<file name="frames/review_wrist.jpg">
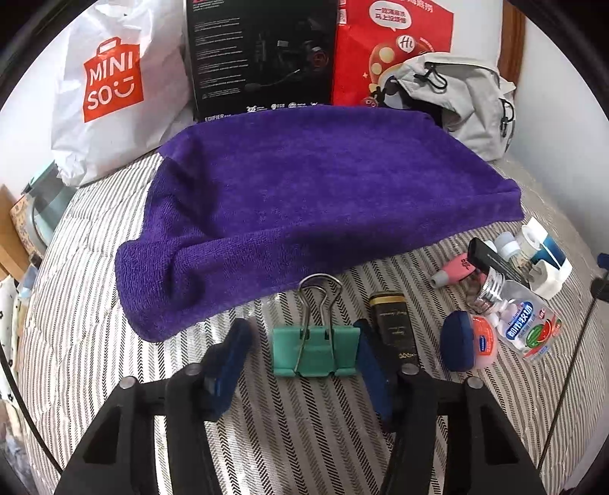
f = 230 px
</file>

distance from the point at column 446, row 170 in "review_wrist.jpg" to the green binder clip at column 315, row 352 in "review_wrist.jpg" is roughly 0.267m
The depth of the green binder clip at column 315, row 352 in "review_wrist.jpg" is 0.106m.
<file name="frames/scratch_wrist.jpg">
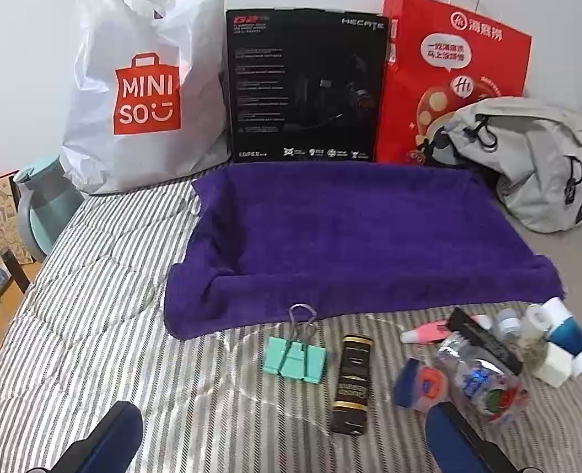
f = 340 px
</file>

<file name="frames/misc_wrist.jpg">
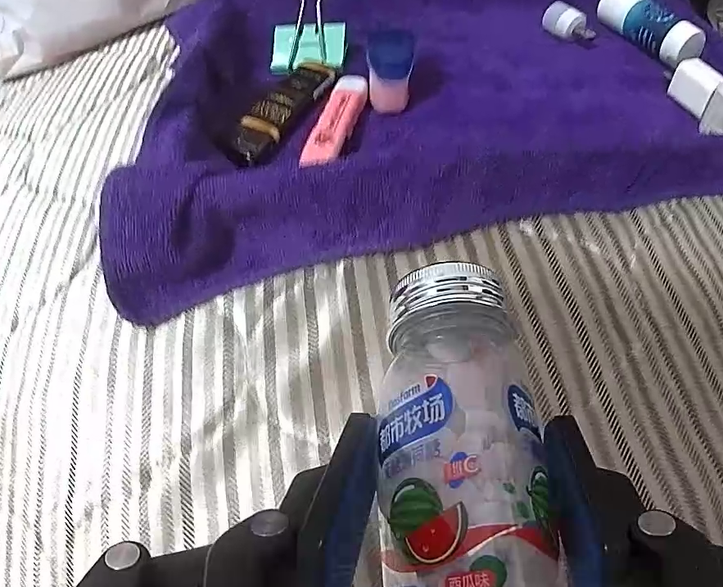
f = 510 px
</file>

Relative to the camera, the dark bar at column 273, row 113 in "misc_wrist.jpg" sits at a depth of 0.227m.
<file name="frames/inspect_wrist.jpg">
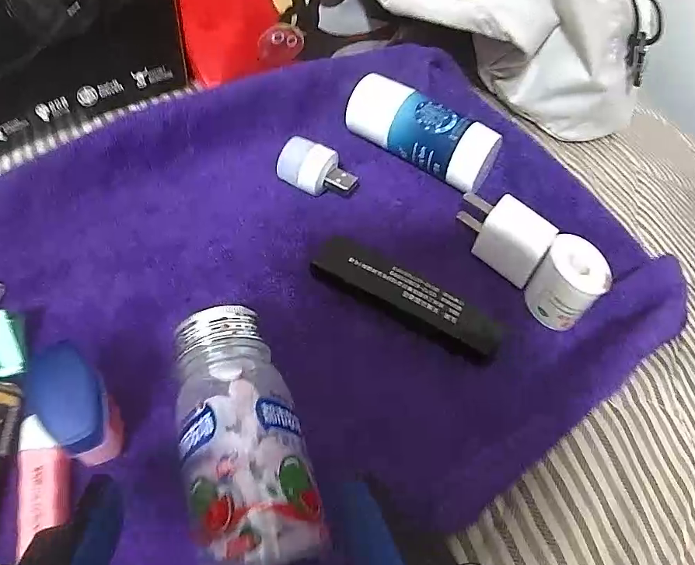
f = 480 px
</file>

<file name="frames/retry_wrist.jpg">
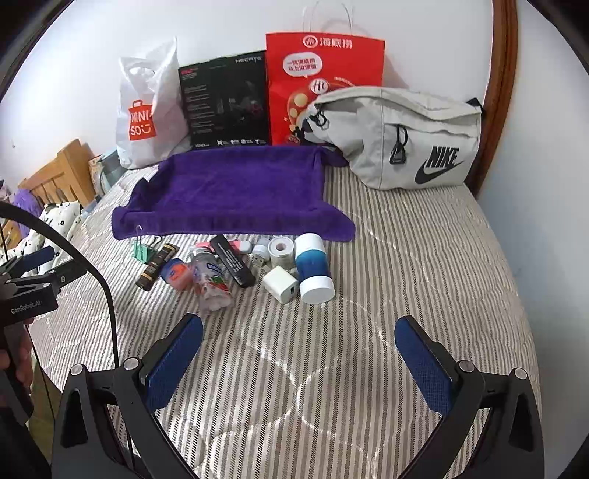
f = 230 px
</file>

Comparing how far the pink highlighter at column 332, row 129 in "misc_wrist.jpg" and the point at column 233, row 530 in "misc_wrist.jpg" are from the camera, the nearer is the point at column 233, row 530 in "misc_wrist.jpg".
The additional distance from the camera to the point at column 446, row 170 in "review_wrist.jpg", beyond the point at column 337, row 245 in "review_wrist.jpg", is 0.104m.
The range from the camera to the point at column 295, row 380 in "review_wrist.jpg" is 0.109m.
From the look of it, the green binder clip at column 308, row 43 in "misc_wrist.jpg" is 0.259m from the camera.
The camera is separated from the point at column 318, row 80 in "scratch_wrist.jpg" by 0.429m.
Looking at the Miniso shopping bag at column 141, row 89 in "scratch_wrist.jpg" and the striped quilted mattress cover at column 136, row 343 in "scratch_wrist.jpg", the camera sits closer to the striped quilted mattress cover.
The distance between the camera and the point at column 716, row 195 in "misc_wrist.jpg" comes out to 0.205m.
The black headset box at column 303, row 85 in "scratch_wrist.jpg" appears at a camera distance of 0.434m.
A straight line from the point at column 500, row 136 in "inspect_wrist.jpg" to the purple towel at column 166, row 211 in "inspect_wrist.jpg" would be 0.166m long.
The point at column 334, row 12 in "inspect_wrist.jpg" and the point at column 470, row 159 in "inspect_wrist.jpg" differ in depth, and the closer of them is the point at column 470, row 159 in "inspect_wrist.jpg".
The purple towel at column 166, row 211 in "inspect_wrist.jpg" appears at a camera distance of 0.209m.
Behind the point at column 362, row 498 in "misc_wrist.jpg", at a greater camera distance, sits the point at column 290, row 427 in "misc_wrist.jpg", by 0.064m.
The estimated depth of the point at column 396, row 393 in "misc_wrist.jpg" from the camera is 0.105m.
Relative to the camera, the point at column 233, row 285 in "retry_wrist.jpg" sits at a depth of 0.262m.
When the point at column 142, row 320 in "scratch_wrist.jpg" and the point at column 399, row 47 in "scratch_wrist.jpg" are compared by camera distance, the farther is the point at column 399, row 47 in "scratch_wrist.jpg".
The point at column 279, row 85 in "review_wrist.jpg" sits 0.271m from the camera.
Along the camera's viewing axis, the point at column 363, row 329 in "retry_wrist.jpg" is 0.223m out.
